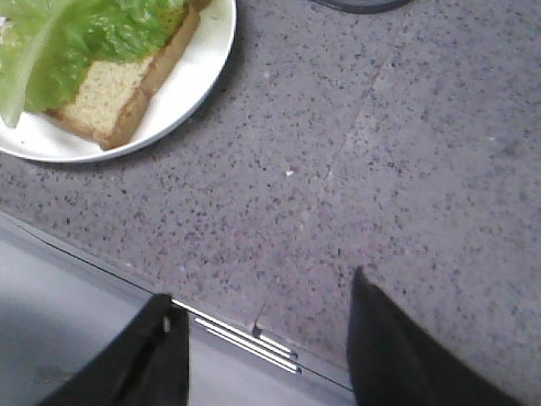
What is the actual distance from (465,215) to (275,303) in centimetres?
10.9

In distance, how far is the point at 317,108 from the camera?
1.034ft

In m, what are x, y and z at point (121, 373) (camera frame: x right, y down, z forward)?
(-0.022, 0.025, 0.081)

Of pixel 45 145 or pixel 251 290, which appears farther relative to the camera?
pixel 45 145

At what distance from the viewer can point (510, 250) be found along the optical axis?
10.99 inches

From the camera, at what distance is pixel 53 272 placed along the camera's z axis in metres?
1.233

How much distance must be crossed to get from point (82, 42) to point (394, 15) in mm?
187

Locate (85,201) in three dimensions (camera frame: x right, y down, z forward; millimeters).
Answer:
(-105, -1, 304)

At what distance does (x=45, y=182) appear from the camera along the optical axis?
0.309 m

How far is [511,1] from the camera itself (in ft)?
1.091

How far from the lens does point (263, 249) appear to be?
0.287 metres

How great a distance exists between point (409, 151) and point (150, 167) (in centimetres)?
14.6

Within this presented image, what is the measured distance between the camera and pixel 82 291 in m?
1.212

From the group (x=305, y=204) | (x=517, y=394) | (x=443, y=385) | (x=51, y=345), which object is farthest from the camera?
(x=51, y=345)

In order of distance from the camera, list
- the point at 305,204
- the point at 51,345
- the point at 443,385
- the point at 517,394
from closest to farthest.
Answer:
the point at 443,385, the point at 517,394, the point at 305,204, the point at 51,345

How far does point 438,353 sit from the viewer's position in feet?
0.282

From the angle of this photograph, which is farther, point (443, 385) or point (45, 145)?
point (45, 145)

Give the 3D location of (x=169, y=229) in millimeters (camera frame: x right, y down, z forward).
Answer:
(-55, 15, 295)

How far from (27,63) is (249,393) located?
955 millimetres

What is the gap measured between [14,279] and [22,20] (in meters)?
1.066

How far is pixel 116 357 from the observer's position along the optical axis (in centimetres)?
8.6

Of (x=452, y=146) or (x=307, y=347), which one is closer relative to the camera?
(x=307, y=347)

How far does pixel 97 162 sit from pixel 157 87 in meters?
0.057
